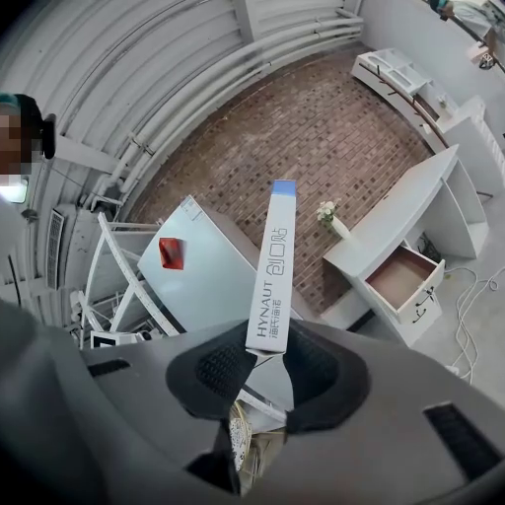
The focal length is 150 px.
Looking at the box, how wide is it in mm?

24

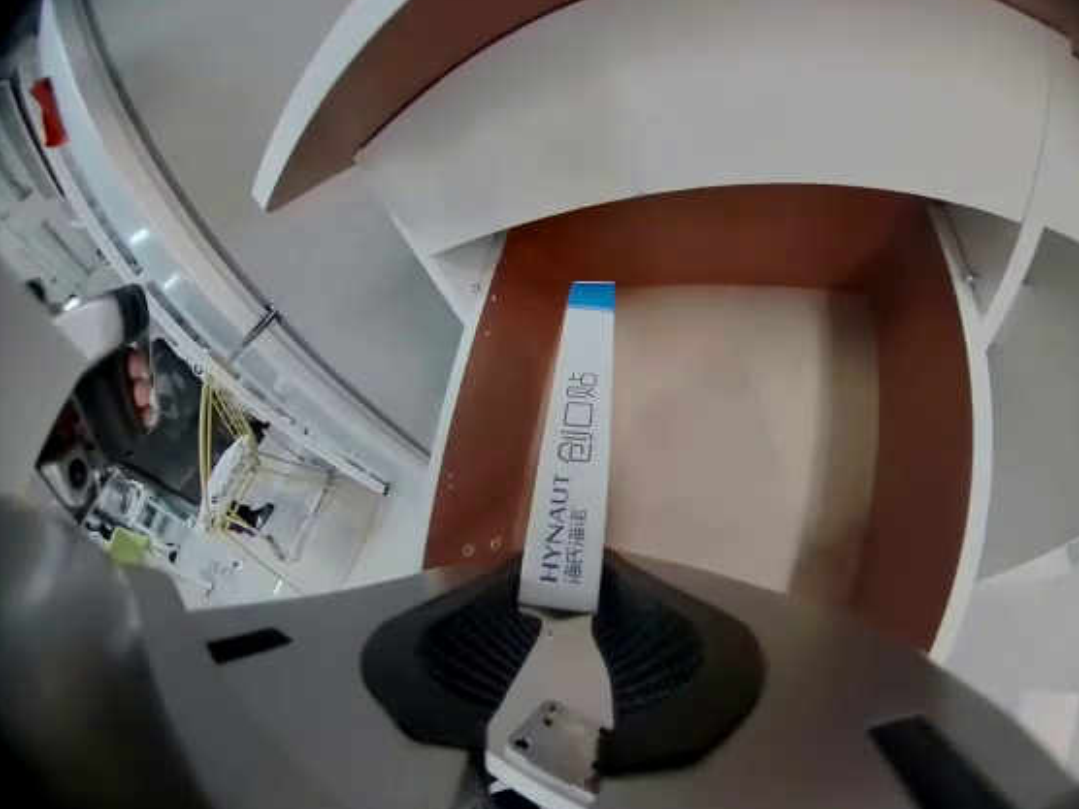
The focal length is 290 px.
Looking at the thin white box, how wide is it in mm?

23

